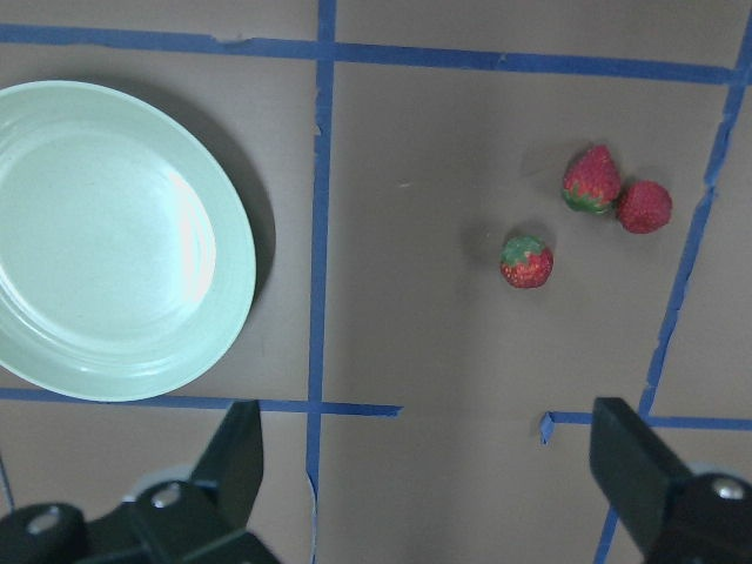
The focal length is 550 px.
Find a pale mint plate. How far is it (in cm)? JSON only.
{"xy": [129, 259], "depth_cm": 34.3}
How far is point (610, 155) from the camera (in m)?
0.33
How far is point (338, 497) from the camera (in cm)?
42.4
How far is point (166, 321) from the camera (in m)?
0.36
